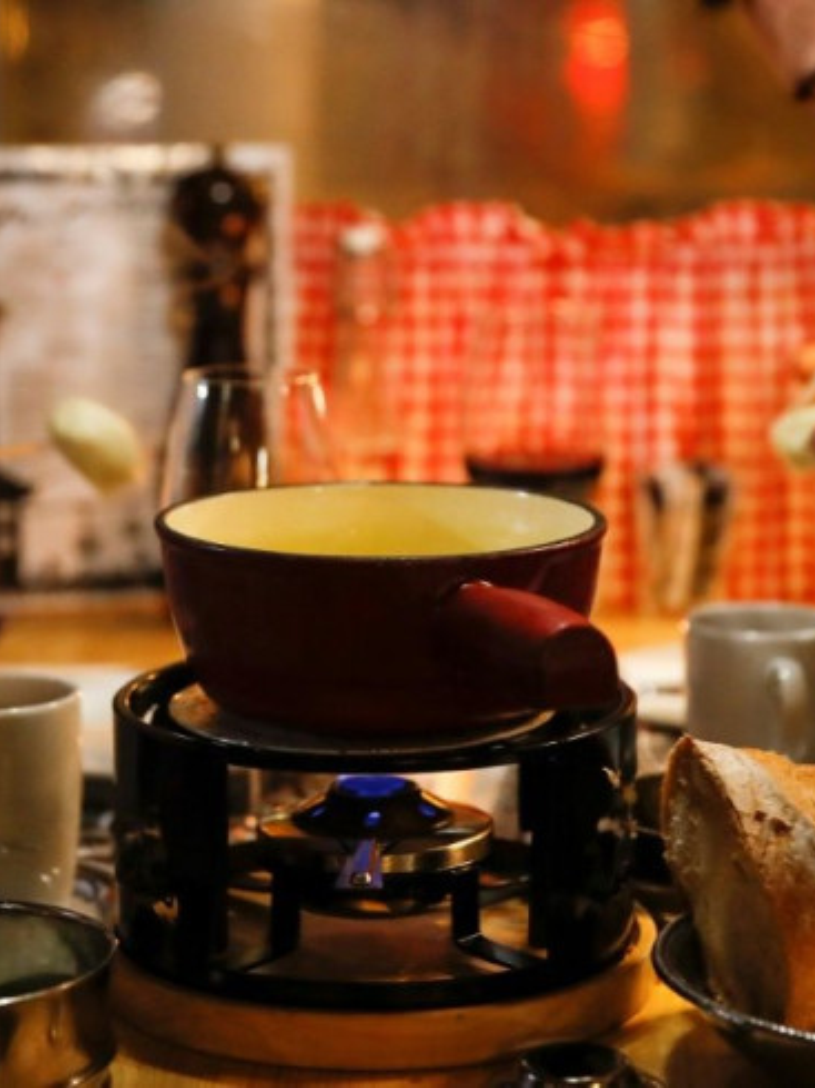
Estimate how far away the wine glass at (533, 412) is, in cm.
228.1
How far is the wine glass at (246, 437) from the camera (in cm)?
137.7
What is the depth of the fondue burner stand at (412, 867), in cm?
96.6
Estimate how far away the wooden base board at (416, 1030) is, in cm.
94.3
